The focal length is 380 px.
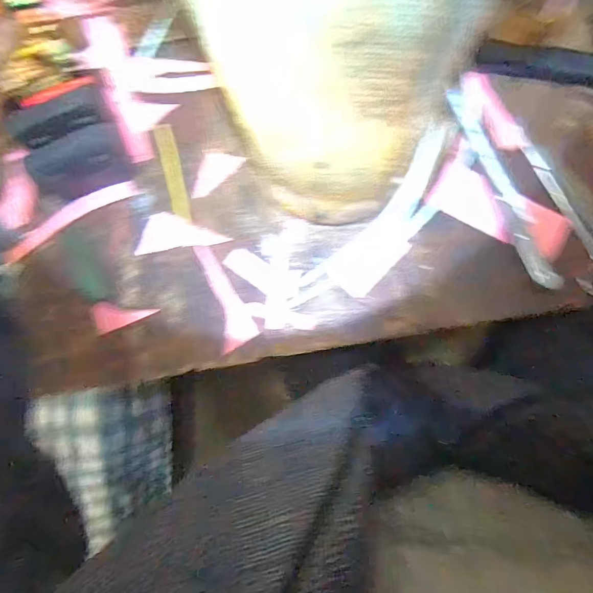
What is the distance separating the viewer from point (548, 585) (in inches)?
6.96

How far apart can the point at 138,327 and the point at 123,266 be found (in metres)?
0.07

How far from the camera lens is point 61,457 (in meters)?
0.62

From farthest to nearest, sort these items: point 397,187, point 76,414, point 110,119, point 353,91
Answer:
point 76,414 → point 110,119 → point 397,187 → point 353,91

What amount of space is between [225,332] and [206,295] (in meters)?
0.05

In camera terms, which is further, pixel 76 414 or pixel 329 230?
pixel 76 414

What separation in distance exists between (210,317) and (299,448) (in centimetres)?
26.0

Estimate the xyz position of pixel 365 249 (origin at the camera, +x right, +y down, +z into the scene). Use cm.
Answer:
(7.7, -5.2, 42.3)

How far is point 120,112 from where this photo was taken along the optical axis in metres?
0.46

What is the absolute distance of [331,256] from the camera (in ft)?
1.40

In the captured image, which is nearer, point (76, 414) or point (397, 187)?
point (397, 187)

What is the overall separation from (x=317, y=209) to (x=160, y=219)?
18.7 cm

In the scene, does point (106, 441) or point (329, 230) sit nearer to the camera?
point (329, 230)

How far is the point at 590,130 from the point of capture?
0.42 meters

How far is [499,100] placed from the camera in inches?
16.85

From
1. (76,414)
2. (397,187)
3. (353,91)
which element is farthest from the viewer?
(76,414)

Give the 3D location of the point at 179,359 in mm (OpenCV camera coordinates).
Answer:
(-133, 71, 434)

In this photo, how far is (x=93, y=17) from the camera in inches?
17.70

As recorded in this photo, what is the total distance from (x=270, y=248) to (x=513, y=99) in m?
0.32

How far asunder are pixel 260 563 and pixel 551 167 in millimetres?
463

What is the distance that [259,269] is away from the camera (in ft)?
1.42

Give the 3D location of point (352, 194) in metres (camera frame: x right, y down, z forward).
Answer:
(0.058, -0.105, 0.393)

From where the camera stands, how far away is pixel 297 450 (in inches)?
7.93
